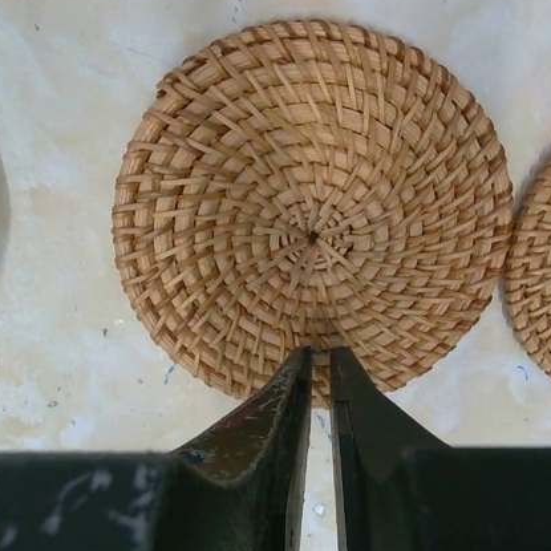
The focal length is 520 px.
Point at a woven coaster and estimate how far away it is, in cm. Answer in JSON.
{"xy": [315, 189], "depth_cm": 13.5}
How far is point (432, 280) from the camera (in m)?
0.145
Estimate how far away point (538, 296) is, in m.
0.153
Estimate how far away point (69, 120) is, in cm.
12.6
